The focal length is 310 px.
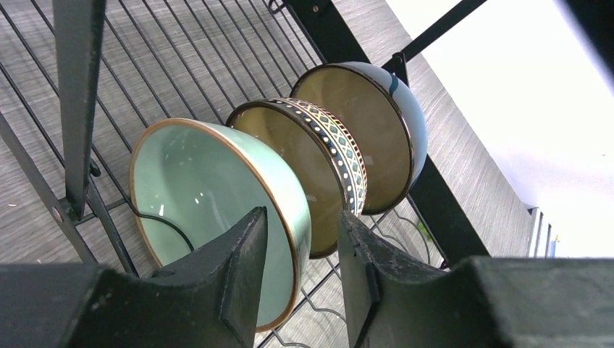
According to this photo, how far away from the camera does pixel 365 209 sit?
25.4cm

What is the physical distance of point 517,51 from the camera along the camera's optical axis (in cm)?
49.0

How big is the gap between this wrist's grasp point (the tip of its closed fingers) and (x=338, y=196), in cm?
3.1

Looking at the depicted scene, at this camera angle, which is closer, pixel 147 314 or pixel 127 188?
pixel 147 314

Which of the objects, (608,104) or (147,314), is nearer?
(147,314)

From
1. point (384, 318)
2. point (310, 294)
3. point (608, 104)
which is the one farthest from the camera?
point (608, 104)

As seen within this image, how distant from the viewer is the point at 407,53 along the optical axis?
0.923 ft

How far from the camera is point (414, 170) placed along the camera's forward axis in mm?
209

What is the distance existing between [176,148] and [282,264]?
8.5 cm

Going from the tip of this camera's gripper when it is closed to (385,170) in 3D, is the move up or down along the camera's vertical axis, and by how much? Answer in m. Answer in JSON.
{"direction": "up", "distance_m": 0.022}

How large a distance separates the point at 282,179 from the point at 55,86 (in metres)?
0.18

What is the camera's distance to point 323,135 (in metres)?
0.17

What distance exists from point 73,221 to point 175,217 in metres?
0.07

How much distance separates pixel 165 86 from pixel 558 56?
1.799 ft

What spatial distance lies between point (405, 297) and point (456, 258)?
13.18 inches

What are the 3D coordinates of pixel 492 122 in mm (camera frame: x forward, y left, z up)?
(564, -338, 98)

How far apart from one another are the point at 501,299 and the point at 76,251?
0.22m

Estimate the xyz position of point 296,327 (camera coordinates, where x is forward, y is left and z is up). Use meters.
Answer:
(0.241, 0.008, -0.117)

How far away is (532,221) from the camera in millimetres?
583

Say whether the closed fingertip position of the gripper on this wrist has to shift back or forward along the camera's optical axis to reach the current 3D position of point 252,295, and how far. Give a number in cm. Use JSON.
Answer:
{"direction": "back", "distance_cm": 4.6}

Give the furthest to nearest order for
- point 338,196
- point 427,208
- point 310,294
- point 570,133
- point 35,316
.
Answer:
point 570,133 → point 427,208 → point 310,294 → point 338,196 → point 35,316

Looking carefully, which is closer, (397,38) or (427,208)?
(427,208)

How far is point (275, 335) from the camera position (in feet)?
0.75

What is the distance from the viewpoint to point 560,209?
58.2 cm

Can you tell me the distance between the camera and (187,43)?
0.28 meters

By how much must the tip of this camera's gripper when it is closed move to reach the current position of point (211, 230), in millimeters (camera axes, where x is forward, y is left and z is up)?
(50, 59, -17)

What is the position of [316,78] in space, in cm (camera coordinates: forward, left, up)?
(23.6, -0.7, 7.3)
